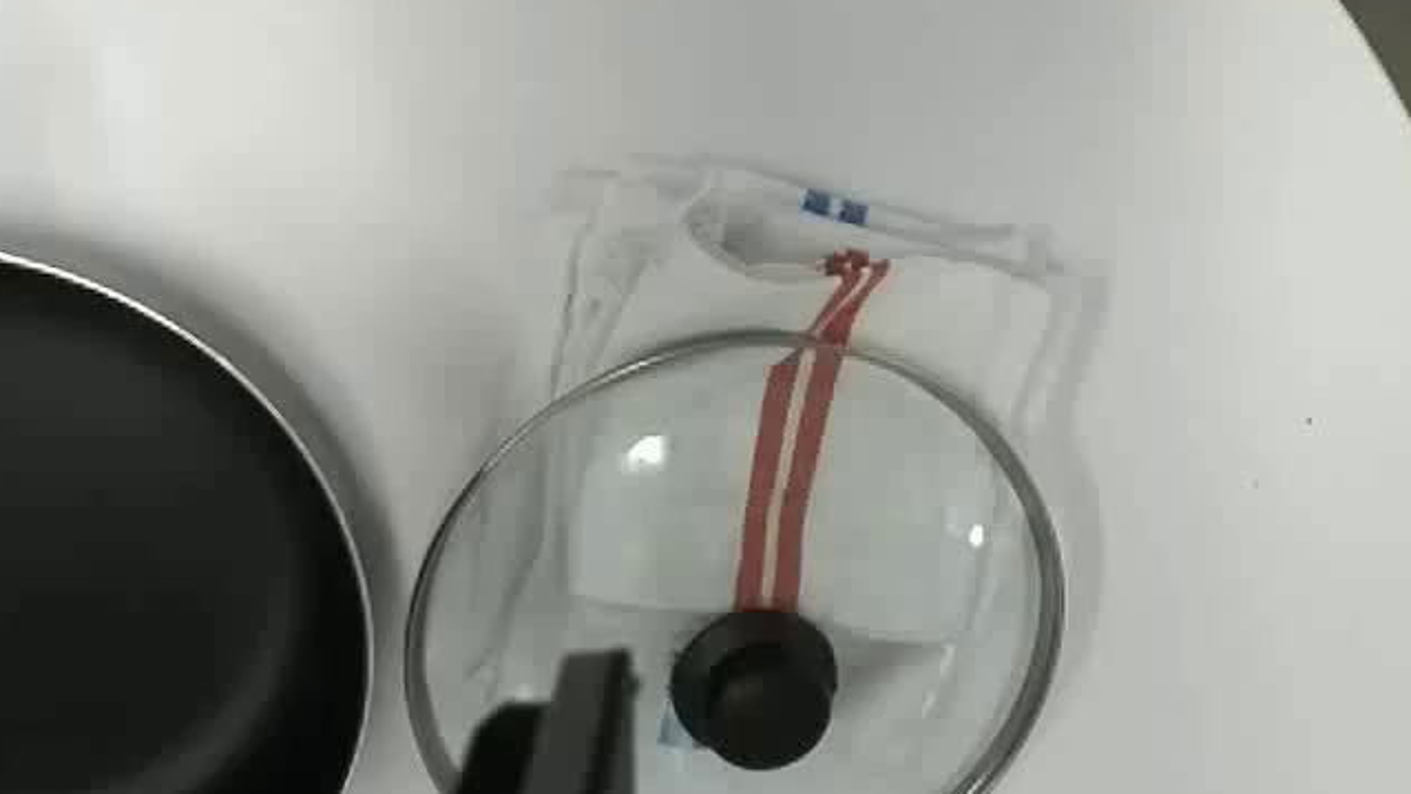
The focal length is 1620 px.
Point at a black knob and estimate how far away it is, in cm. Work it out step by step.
Pixel: (757, 671)
Opposite edges: (671, 688), (834, 688)
Size in the image = 834 - 671 = 163 px
Physical size ≈ 6.0 cm
Depth = focal length * physical size / size in the image = 1620 * 6.0 / 163 = 59.6 cm
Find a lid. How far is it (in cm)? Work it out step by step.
Pixel: (757, 516)
Opposite edges: (491, 457), (994, 779)
Size in the image = sqrt((994 - 491)^2 + (779 - 457)^2) = 597 px
Physical size ≈ 24.1 cm
Depth = focal length * physical size / size in the image = 1620 * 24.1 / 597 = 65.4 cm
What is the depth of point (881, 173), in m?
0.602
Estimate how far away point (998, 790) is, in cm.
68.1
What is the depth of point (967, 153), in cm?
60.8
